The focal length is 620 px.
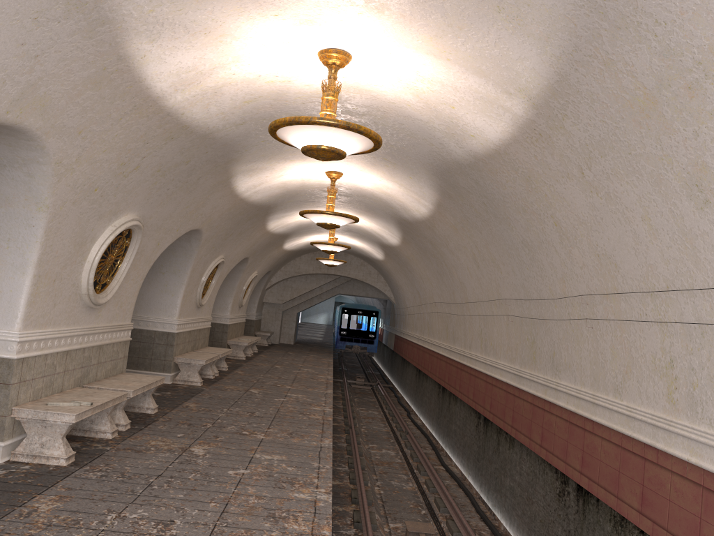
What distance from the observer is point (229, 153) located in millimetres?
8054

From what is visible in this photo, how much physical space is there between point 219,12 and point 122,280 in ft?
14.9

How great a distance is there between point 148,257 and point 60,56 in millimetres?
5055

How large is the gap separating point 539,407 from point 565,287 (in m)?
1.82

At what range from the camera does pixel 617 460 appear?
17.9 ft

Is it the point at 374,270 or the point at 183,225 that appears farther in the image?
the point at 374,270

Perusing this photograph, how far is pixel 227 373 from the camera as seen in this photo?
14270 mm

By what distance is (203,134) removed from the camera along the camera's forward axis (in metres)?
7.00

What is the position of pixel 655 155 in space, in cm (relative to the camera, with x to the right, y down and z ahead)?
(195, -74, 405)

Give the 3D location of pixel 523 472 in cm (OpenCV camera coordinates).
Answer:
(220, 269, 816)

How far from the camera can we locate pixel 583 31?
12.2 ft

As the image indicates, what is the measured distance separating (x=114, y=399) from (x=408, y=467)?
6.70 meters

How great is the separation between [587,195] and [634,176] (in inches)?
31.3

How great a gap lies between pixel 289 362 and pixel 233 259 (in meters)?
4.81

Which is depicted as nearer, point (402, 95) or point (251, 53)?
point (251, 53)

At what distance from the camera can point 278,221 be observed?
14.7 metres

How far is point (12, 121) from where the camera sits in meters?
4.43

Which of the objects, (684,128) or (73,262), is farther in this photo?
(73,262)

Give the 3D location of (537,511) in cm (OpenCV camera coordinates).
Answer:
(219, 296, 752)

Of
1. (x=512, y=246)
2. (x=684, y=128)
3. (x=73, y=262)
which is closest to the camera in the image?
(x=684, y=128)

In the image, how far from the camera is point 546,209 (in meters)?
6.17

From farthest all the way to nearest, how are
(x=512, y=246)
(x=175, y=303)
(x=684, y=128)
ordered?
(x=175, y=303) > (x=512, y=246) > (x=684, y=128)

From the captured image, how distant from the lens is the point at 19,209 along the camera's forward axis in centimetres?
564
